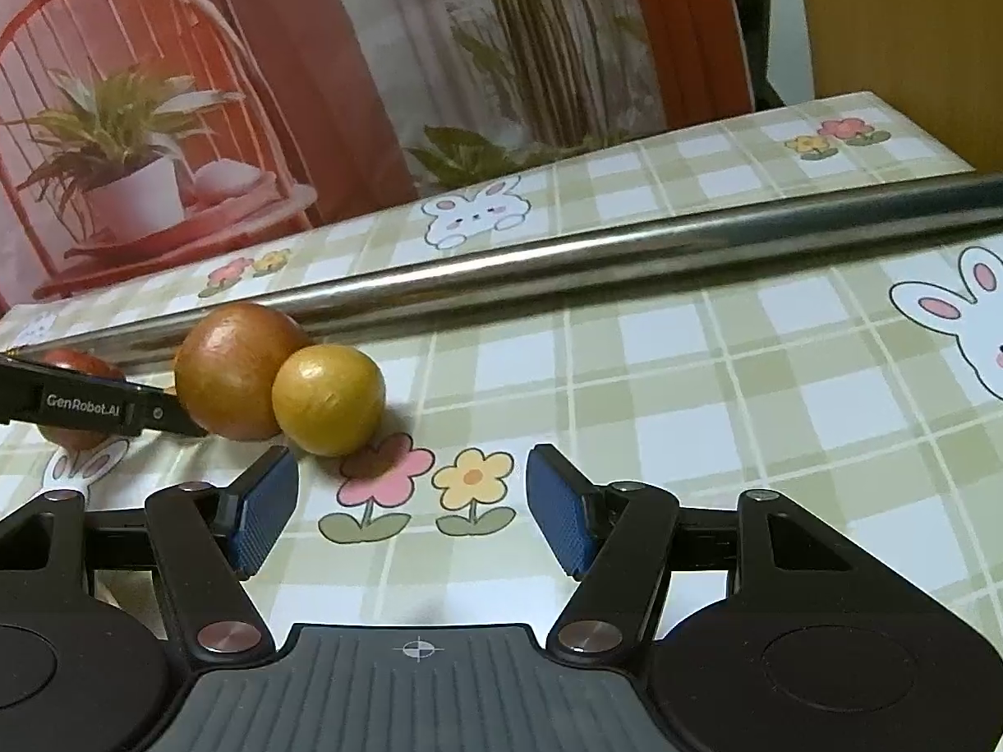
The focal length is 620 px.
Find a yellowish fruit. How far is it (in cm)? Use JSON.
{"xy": [327, 397], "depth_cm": 24.2}
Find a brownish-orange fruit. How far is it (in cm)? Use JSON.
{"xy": [232, 356], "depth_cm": 26.4}
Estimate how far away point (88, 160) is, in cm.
68.1
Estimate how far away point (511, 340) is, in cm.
28.4
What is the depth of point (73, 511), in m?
0.079
